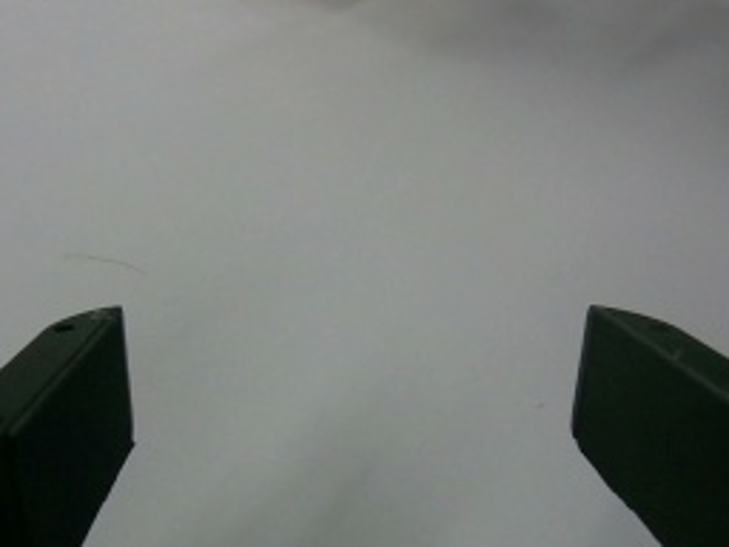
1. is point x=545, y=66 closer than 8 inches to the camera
nope
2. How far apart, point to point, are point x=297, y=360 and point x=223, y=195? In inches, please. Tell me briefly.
3 inches or so.
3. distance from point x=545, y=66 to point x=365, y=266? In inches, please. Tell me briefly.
roughly 7 inches
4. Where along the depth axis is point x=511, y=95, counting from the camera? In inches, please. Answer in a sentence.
Point x=511, y=95 sits about 13 inches away.
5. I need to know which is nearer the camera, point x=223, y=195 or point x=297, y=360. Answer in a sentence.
It's point x=297, y=360.
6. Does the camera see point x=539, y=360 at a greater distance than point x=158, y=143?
nope
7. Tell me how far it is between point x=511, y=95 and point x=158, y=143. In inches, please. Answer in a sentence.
That's roughly 7 inches.
